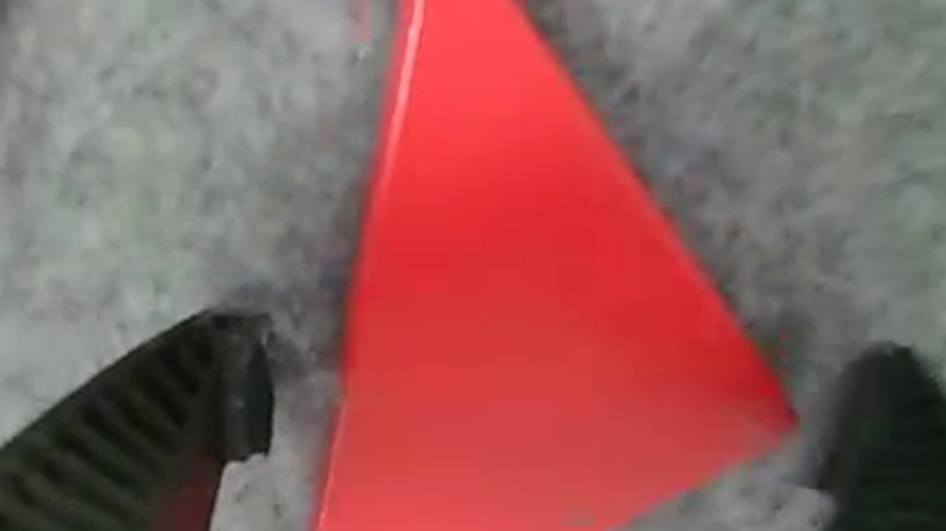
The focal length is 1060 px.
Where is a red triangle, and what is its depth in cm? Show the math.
Location: (553, 376)
Edge pixels: (353, 289), (756, 354)
Apparent size = √((756 - 353)² + (354 - 289)²) = 408 px
Physical size ≈ 4.2 cm
Depth = focal length × physical size / apparent size = 1060 × 4.2 / 408 = 10.9 cm
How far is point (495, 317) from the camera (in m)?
0.107
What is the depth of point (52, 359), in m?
0.120
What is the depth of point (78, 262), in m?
0.115
